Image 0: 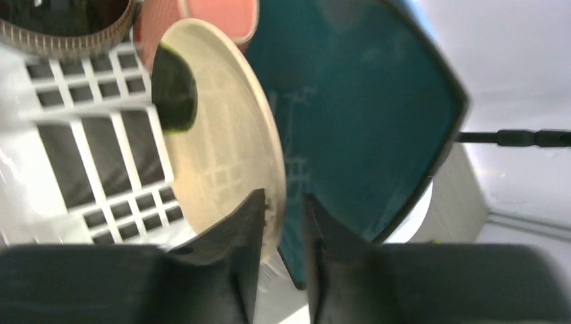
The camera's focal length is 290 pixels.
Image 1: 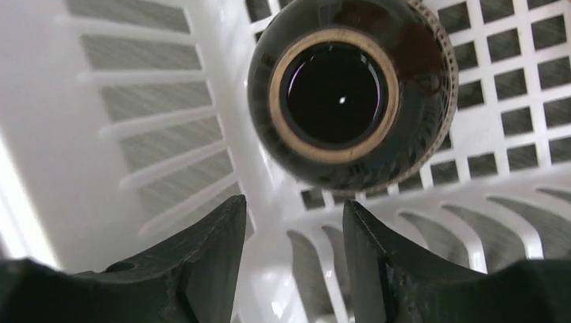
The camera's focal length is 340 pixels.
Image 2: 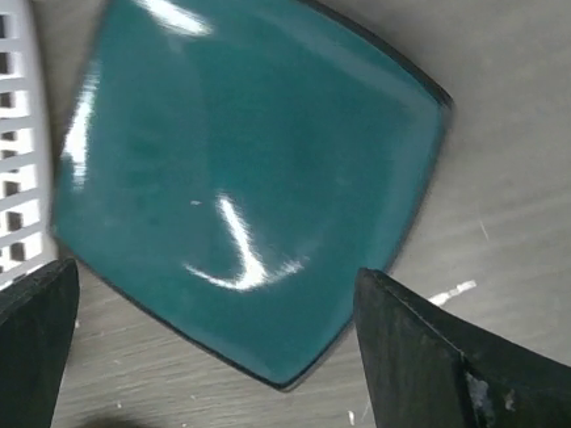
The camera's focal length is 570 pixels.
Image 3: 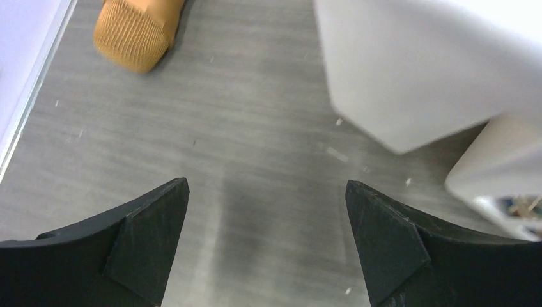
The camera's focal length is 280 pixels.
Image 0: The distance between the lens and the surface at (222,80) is 153 millimetres.
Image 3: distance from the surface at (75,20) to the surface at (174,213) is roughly 224 millimetres
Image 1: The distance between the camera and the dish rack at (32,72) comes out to 110 millimetres.
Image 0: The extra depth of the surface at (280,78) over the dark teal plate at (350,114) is 52 millimetres.
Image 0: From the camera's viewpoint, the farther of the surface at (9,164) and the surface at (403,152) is the surface at (9,164).
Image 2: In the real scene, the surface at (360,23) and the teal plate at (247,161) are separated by 81 millimetres, point to point.
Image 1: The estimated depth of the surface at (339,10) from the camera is 133 millimetres.
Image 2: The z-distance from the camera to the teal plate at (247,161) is 272 millimetres.
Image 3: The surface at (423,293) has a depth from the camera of 75 millimetres.
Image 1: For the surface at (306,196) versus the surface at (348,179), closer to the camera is the surface at (348,179).
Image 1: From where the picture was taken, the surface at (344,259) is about 184 millimetres away.
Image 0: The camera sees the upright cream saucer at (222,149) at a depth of 174 millimetres.
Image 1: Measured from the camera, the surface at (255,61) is 150 millimetres away.
